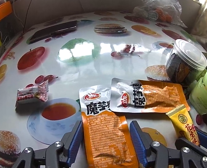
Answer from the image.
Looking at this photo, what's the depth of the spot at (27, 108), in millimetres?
135 millimetres.
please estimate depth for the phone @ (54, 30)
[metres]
0.279 metres.
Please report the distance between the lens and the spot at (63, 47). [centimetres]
22.5 centimetres.
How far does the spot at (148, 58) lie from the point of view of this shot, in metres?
0.198 metres.
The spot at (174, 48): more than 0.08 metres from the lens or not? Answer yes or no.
Yes.
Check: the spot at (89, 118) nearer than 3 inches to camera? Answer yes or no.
No.
